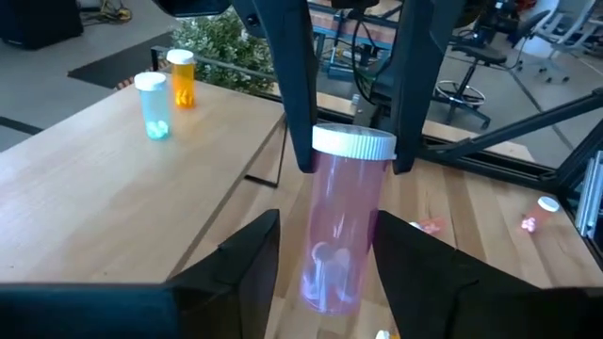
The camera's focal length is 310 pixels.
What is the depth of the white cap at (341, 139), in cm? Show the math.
Real size ≈ 2.5 cm
Endpoints: (313, 136), (394, 147)
Size in the image = √((394 − 313)² + (147 − 136)²) = 82 px
Distance from the camera = focal length × real size ÷ size in the image = 310 × 2.5 ÷ 82 = 9.5 cm
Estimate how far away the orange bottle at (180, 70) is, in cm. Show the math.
Real size ≈ 6.6 cm
Endpoints: (180, 49), (180, 107)
Size in the image = 107 − 49 = 58 px
Distance from the camera = focal length × real size ÷ size in the image = 310 × 6.6 ÷ 58 = 35.3 cm
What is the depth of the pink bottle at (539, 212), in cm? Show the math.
Real size ≈ 6.7 cm
Endpoints: (524, 228), (553, 199)
Size in the image = √((553 − 524)² + (228 − 199)²) = 41 px
Distance from the camera = focal length × real size ÷ size in the image = 310 × 6.7 ÷ 41 = 50.7 cm
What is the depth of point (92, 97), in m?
2.169
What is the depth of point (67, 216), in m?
0.227
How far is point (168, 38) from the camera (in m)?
3.232
